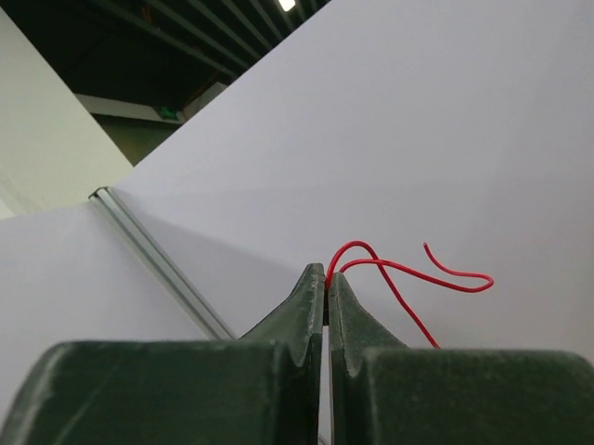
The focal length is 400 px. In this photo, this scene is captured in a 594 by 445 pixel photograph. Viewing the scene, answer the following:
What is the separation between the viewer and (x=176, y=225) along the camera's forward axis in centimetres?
74.5

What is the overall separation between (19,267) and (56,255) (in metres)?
0.064

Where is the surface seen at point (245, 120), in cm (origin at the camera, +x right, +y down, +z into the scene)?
(-8.6, -17.2, 69.0)

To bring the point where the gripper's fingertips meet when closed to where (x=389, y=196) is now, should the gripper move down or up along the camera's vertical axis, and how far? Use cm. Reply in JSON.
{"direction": "up", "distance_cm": 6.6}

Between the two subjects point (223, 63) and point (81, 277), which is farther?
point (223, 63)

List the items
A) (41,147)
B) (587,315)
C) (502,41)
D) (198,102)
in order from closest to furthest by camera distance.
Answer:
(502,41)
(587,315)
(41,147)
(198,102)

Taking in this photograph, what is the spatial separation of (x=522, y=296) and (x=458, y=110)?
1.145ft

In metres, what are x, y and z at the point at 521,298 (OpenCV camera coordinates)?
(0.404, 0.138, 0.686)

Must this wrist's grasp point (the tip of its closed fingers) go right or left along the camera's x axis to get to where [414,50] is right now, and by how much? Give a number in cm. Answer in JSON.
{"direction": "right", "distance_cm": 17.8}

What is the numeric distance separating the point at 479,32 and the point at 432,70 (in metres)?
0.092

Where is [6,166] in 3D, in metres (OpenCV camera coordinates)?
(-0.672, -0.130, 0.979)

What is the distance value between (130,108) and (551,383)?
323.3 centimetres

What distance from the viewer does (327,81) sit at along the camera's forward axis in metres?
0.660

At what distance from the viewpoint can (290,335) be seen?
0.084 meters

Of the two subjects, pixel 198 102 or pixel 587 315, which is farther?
pixel 198 102

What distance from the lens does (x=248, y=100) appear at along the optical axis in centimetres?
68.3

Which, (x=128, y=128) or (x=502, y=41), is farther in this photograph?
(x=128, y=128)

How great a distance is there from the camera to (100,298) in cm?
62.1

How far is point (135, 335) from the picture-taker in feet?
2.051

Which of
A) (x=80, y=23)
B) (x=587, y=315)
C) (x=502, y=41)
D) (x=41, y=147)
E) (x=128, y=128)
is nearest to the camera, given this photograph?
(x=502, y=41)

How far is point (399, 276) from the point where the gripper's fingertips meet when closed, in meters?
0.591

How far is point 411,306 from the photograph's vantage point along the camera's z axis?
28.21 inches

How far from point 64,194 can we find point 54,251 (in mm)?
562

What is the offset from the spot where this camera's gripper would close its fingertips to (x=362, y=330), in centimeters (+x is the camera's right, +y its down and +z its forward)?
(0.3, 0.4, -6.2)

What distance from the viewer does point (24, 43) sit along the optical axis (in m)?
1.337

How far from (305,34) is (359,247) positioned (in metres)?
0.366

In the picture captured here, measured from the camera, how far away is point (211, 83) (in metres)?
3.564
